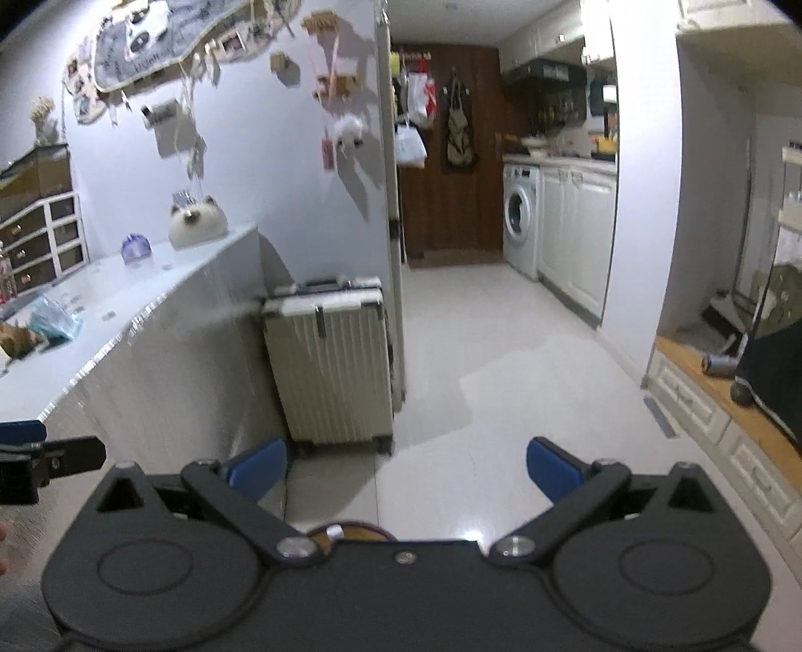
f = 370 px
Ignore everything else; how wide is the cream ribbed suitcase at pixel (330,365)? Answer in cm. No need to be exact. The cream ribbed suitcase at pixel (330,365): about 35 cm.
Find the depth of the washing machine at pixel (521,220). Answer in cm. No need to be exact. The washing machine at pixel (521,220) sits about 258 cm away.
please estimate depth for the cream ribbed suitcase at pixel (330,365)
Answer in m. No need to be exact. That's 1.06 m.
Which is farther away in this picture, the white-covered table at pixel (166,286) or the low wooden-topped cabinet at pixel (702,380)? I think the low wooden-topped cabinet.
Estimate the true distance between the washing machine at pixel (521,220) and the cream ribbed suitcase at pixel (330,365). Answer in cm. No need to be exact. The distance is about 210 cm.
